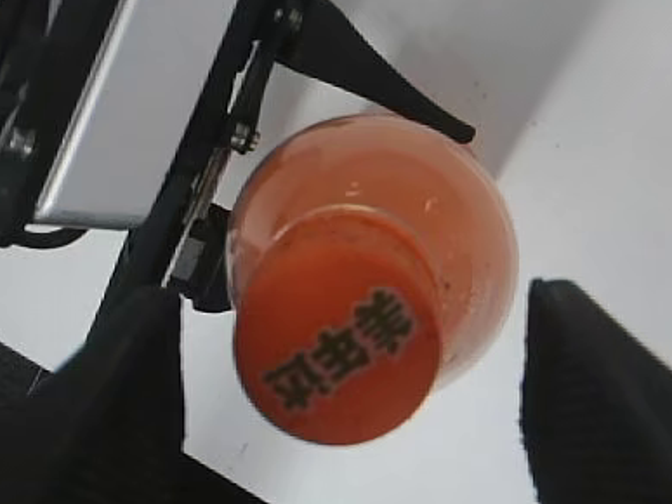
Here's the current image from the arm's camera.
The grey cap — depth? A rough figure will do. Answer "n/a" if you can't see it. n/a
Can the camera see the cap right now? yes
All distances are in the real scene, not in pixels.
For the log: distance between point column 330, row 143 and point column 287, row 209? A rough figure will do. roughly 2 cm
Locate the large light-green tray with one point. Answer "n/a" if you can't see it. n/a
